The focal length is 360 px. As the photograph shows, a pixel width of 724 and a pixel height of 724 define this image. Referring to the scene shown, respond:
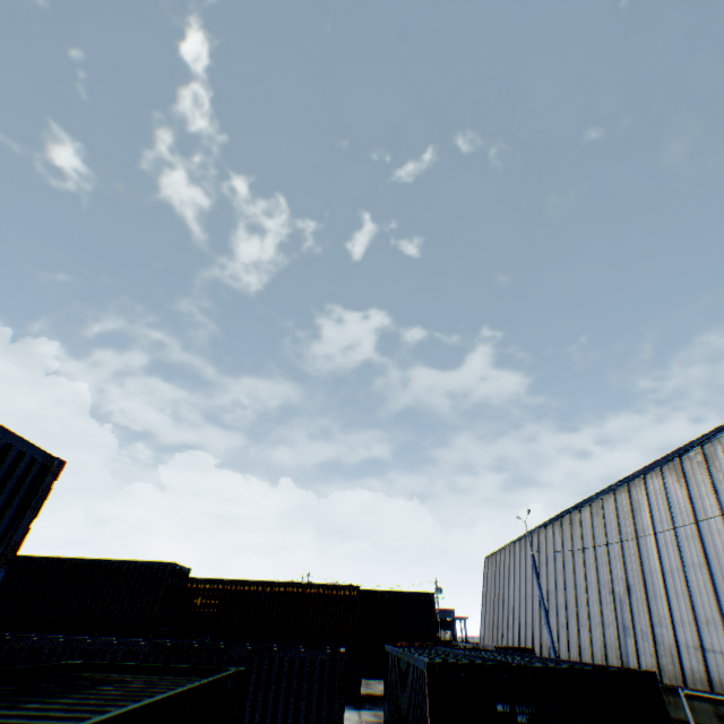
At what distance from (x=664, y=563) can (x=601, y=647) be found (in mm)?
7471

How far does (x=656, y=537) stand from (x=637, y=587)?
3.08 m

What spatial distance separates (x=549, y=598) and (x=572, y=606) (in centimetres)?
369

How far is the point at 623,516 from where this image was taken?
22219 mm

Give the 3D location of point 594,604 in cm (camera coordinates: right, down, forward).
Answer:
(1478, 1543, 2302)

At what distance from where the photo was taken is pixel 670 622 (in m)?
17.2

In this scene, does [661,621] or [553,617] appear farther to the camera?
[553,617]

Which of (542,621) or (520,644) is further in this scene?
(520,644)

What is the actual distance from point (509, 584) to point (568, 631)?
12156 millimetres

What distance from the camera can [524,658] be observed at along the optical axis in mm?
12547

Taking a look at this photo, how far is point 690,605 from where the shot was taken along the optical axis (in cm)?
1638

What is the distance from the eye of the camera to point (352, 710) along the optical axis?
1944 cm

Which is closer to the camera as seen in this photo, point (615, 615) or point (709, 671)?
point (709, 671)

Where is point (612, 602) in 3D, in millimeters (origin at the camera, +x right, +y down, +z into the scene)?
(14731, 14132, 21281)

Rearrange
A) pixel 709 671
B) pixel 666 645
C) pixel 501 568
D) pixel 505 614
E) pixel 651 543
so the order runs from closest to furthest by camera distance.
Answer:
1. pixel 709 671
2. pixel 666 645
3. pixel 651 543
4. pixel 505 614
5. pixel 501 568

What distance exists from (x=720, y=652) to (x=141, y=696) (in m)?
21.7

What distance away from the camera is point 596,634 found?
22.2 metres

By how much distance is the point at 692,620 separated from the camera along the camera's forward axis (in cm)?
1605

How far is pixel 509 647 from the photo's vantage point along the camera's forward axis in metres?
23.4

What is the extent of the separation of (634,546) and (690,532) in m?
4.23

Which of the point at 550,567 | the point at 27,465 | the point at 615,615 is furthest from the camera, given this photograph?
the point at 550,567

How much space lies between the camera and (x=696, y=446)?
19.5m

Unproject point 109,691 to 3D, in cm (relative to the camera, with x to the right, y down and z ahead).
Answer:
(-267, 349, 383)
